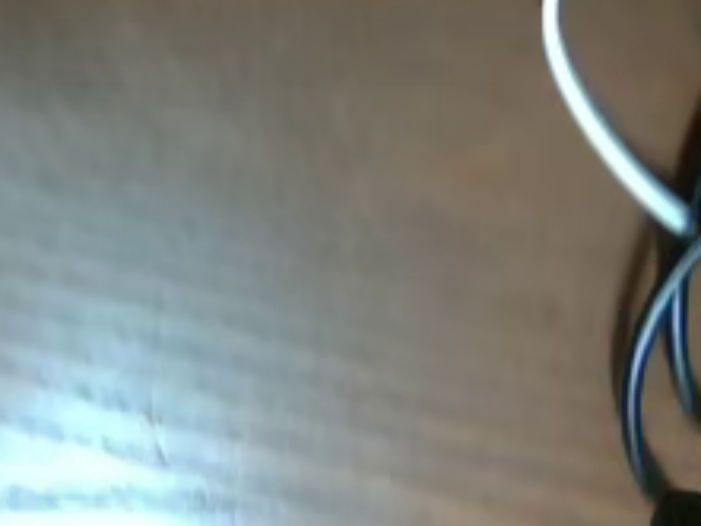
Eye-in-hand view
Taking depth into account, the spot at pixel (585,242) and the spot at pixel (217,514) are 0.10 m apart.
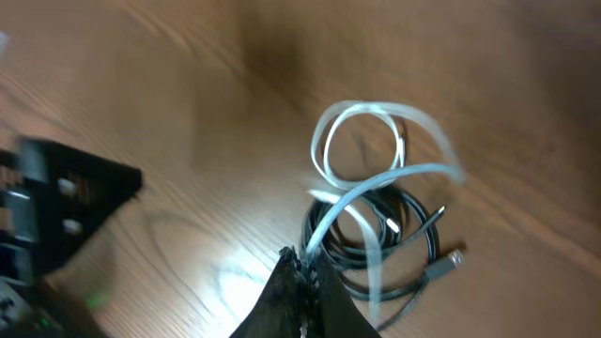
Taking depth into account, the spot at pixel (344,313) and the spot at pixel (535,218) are 0.34 m apart.
